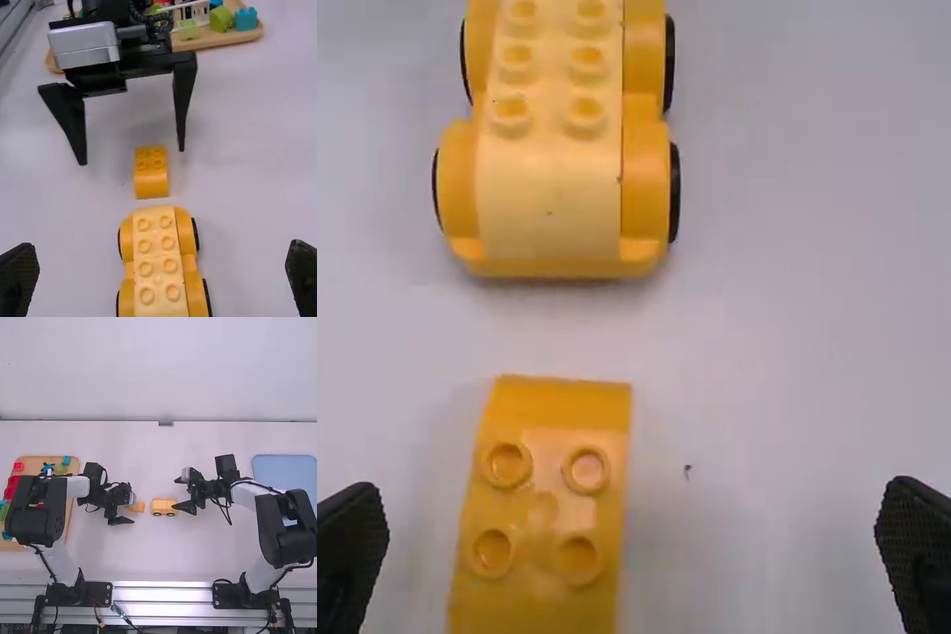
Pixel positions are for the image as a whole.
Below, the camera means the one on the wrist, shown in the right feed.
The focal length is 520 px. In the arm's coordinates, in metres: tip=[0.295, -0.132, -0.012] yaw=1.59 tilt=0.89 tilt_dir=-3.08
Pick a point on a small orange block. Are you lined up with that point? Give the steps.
Small orange block: pixel (542, 516)
Going straight down, the gripper lands at: (634, 512)
Offset right in the picture ~ -0.018 m
Offset up in the picture ~ -0.001 m
Picture right, in the arm's axes = (cos(yaw), sin(yaw)) = (cos(1.59), sin(1.59)) = (-0.019, 1.000)
Picture up, in the arm's axes = (-sin(yaw), cos(yaw)) = (-1.000, -0.019)
Move = offset right * picture right + offset up * picture up = -0.018 * (-0.019, 1.000) + (-0.001) * (-1.000, -0.019) = (0.001, -0.018) m
New position = tip + move = (0.295, -0.132) + (0.001, -0.018) = (0.296, -0.150) m
Length of the move = sqrt(0.001**2 + (-0.018)**2) = 0.018 m
Lined up (within 0.02 m)? 0.018 < 0.02, so yes
